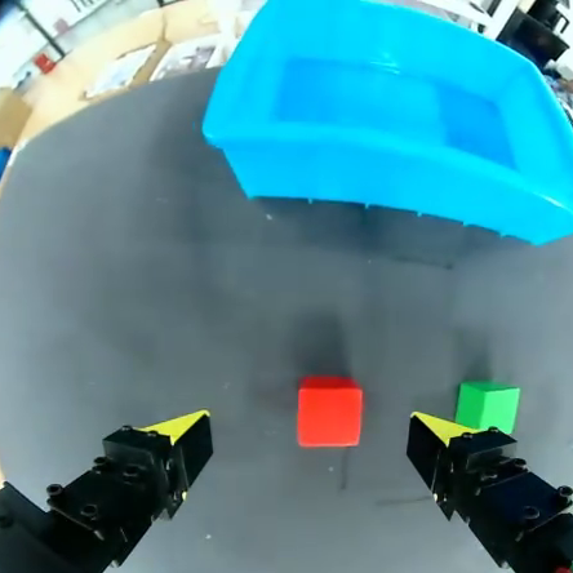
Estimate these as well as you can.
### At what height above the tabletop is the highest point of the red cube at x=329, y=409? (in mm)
29 mm.

